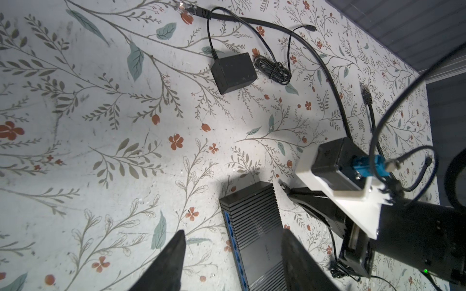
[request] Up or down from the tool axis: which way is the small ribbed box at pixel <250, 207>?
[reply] down
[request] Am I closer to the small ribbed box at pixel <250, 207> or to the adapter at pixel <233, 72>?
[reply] closer: the small ribbed box
